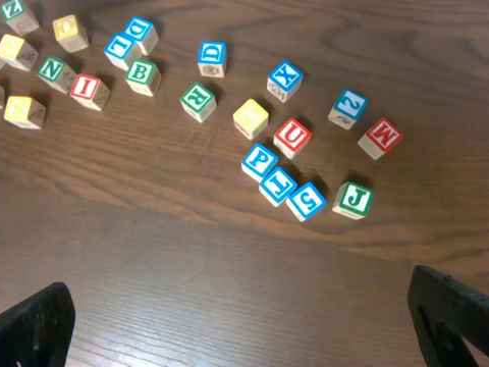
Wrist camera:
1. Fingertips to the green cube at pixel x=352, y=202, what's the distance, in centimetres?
28.2
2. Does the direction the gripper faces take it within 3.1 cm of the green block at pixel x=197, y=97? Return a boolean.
False
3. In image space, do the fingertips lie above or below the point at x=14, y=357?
Above
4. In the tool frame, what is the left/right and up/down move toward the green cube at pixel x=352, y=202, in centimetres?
right by 12.6 / down by 9.2
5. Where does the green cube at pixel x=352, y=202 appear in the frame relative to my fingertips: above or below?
Above
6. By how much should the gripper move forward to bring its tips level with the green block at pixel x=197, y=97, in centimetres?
31.8
